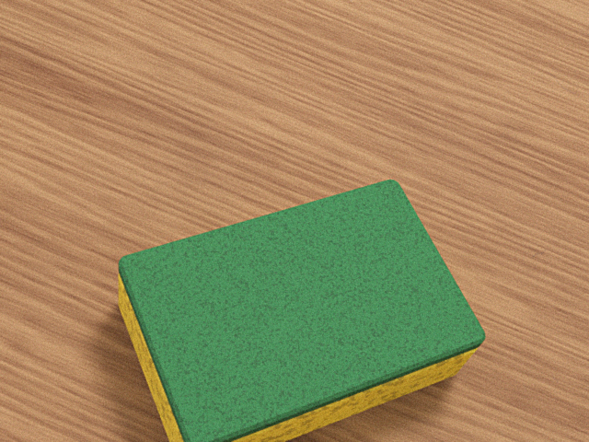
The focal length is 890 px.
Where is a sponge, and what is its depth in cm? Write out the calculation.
Pixel: (294, 318)
Edge pixels: (144, 371), (442, 259)
Span in the image = √((442 - 144)² + (371 - 259)²) = 318 px
Actual span ≈ 10.2 cm
Distance from the camera = focal length × actual span / span in the image = 890 × 10.2 / 318 = 28.5 cm
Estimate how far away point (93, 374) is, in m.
0.282
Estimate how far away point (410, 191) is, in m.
0.341
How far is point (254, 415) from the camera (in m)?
0.252
